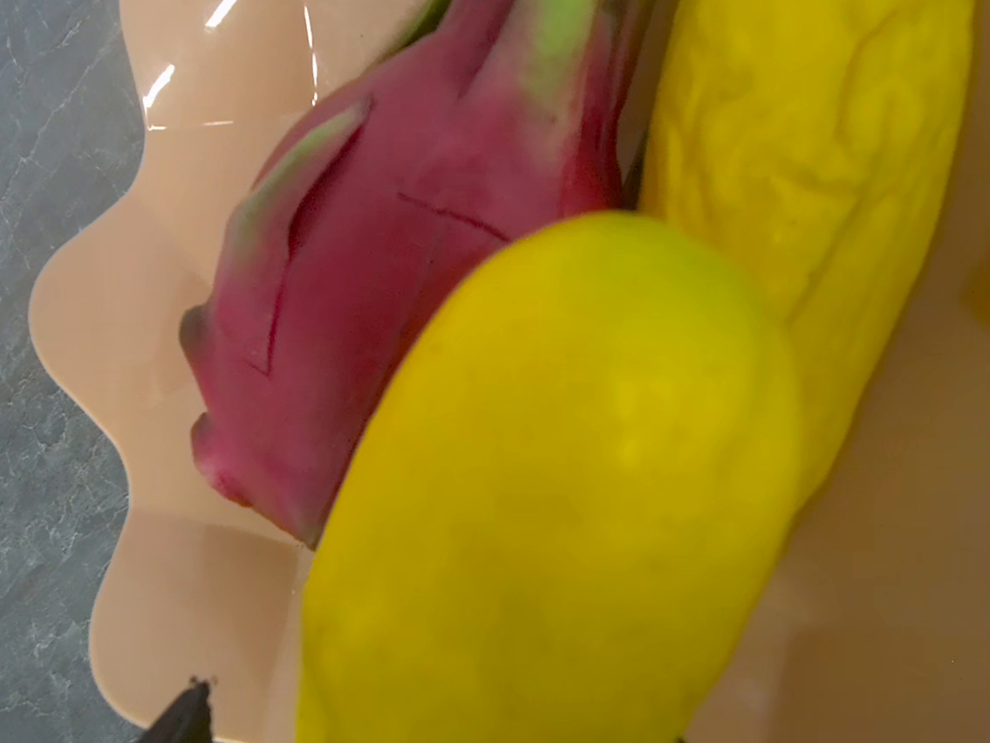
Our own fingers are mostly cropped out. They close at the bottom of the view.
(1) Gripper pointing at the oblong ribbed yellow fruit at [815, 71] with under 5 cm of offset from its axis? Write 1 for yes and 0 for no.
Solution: 0
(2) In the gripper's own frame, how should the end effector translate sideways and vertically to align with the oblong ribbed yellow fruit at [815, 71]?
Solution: right by 5.9 cm and up by 8.7 cm
